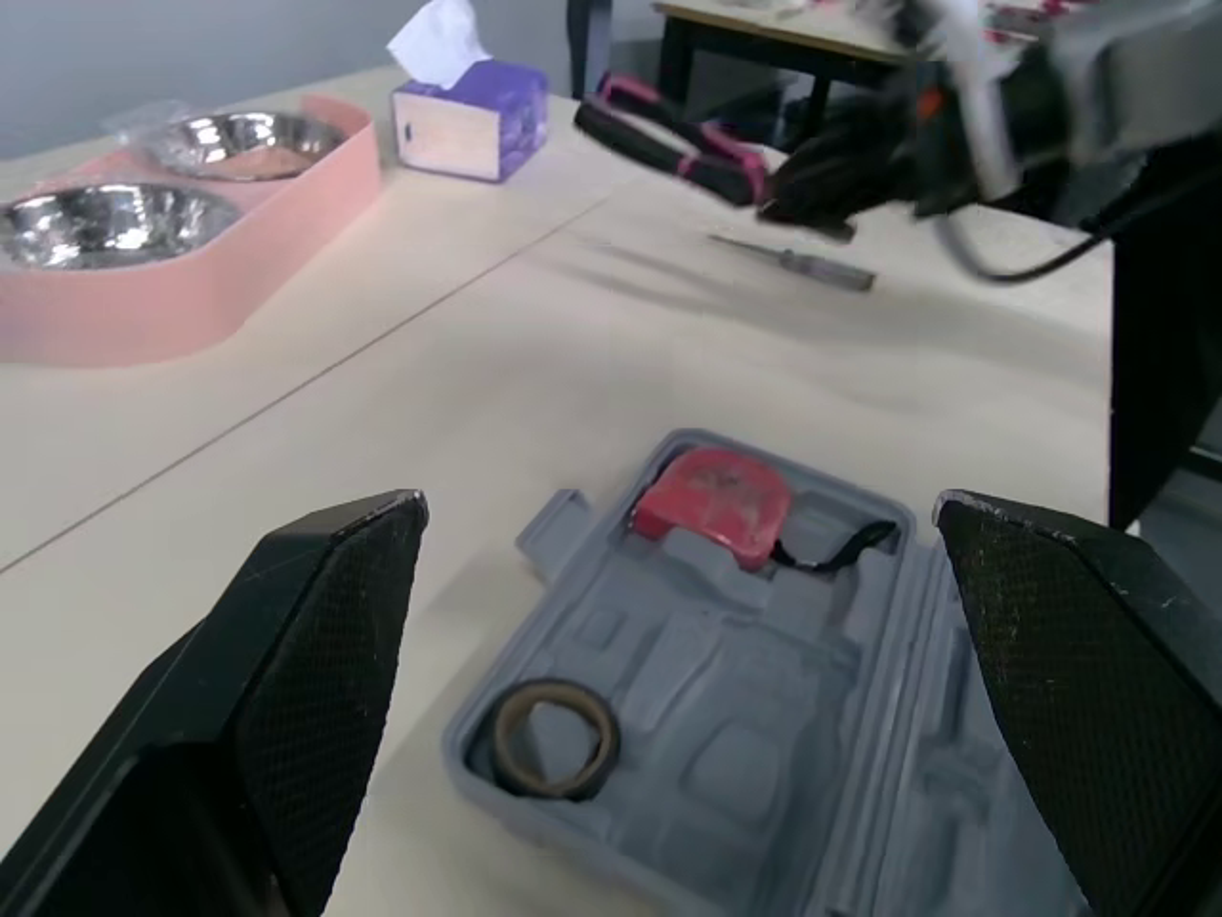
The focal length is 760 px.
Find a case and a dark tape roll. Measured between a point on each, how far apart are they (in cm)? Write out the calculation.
Case: at (816, 765), depth ~ 24.9 cm
Dark tape roll: at (520, 698), depth ~ 25.3 cm
Gap across the image ~ 10.1 cm
Depth gap = 25.3 - 24.9 = 0.4 cm
Total distance = sqrt(gap across the image**2 + depth gap**2) = sqrt(10.1**2 + 0.4**2) = 10.1 cm
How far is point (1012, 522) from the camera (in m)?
0.09
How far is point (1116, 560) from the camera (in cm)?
7.1
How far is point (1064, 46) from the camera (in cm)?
31.4
